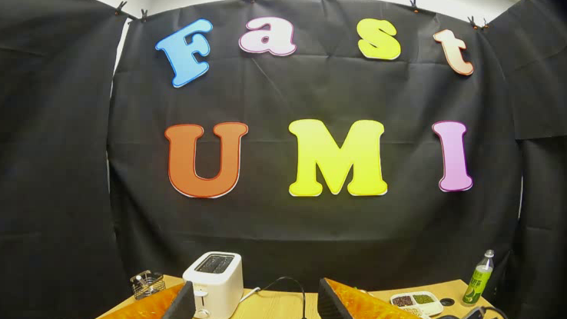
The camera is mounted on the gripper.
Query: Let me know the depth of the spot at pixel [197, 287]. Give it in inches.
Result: Roughly 18 inches
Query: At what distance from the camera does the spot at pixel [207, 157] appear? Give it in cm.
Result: Roughly 80 centimeters
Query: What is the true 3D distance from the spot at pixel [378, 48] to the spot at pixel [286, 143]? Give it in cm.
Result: Roughly 58 centimeters
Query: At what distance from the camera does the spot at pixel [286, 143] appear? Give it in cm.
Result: Roughly 81 centimeters
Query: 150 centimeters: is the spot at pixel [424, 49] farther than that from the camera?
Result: No
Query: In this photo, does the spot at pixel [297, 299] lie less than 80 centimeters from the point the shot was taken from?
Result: Yes
